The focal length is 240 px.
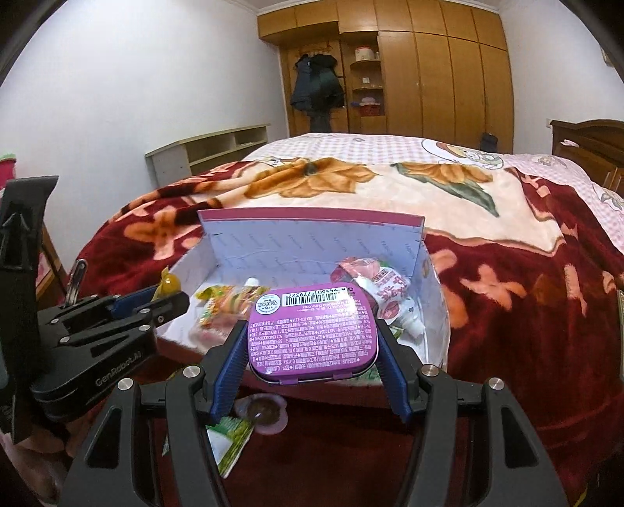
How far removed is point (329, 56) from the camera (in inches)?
90.38

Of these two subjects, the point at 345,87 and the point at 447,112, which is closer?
the point at 447,112

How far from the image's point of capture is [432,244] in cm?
32.9

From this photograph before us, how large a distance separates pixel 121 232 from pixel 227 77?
2311 mm

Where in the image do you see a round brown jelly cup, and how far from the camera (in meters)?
(261, 413), 0.167 meters

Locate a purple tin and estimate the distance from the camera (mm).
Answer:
(312, 332), 101 mm

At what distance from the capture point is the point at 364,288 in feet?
0.666

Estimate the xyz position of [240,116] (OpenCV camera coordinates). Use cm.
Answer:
(-76.1, -152.2, 209.1)

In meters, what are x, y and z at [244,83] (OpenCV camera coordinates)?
(-0.753, -1.966, 2.012)

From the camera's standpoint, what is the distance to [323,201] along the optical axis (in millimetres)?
482

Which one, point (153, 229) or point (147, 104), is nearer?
point (153, 229)

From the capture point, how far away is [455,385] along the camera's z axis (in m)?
0.063

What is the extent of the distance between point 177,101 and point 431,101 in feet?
8.168

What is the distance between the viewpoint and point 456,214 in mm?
408

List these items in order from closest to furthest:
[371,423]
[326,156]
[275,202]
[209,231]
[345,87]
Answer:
[371,423], [209,231], [275,202], [326,156], [345,87]

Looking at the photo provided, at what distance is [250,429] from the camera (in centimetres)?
15.7

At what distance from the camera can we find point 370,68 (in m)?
2.239

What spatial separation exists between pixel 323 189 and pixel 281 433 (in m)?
0.503

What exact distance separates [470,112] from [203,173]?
2780 mm
